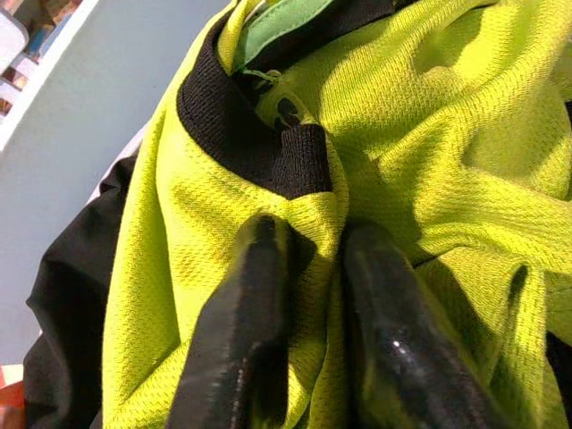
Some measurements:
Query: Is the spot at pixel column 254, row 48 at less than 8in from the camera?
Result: Yes.
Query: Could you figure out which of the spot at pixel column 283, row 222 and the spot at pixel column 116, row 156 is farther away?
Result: The spot at pixel column 116, row 156.
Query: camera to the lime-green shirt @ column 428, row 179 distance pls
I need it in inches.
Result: Around 3.7in.
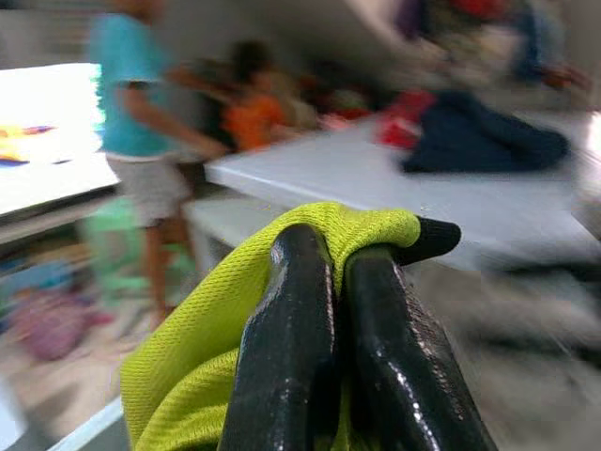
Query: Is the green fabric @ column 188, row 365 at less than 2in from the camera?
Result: No.
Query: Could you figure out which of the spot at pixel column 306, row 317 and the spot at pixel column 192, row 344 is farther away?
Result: The spot at pixel column 192, row 344.
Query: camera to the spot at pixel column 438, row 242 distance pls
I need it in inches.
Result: Around 3.9in.
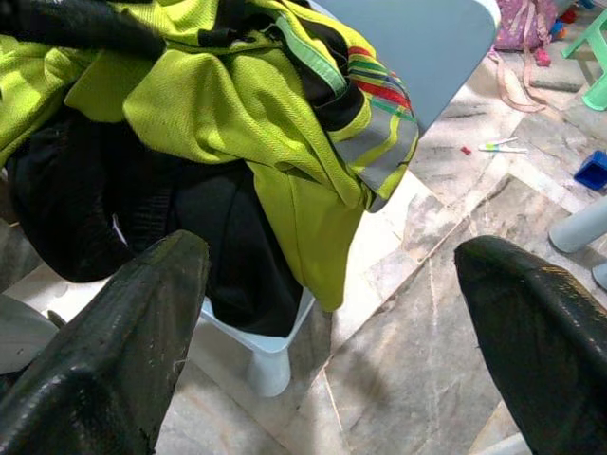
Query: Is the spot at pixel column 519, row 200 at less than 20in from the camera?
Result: No.
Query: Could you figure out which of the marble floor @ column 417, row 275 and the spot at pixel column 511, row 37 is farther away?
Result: The spot at pixel column 511, row 37.
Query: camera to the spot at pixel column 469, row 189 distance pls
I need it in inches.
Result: Around 40.8in.
